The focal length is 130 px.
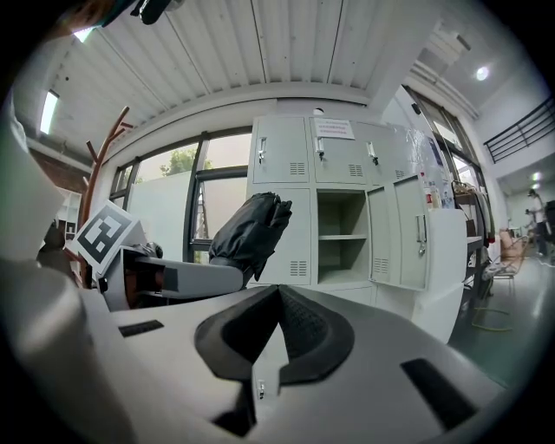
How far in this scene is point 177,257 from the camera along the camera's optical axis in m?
1.330

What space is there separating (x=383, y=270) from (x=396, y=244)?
0.426ft

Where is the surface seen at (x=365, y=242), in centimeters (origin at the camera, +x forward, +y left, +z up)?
(58.3, -43.7, -11.1)

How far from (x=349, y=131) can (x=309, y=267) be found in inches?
29.76

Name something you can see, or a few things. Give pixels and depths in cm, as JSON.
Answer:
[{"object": "umbrella", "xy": [250, 230], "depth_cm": 15.1}]

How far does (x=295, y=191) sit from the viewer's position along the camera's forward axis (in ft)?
1.895

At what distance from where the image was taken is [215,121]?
1407 millimetres

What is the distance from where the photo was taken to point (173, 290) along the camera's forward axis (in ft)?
0.286

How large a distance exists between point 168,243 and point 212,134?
1.588m

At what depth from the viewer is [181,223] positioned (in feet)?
4.542

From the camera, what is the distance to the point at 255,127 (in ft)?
2.123

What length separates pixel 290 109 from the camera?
124.9 cm

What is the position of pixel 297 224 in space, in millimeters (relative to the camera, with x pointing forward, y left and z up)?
(556, -79, -17)

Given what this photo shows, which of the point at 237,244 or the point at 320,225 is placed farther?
the point at 320,225

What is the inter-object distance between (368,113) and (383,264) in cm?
181.4

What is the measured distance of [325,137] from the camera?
60.6cm

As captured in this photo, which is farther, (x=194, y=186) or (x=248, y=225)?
(x=194, y=186)

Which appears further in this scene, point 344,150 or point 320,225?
point 320,225
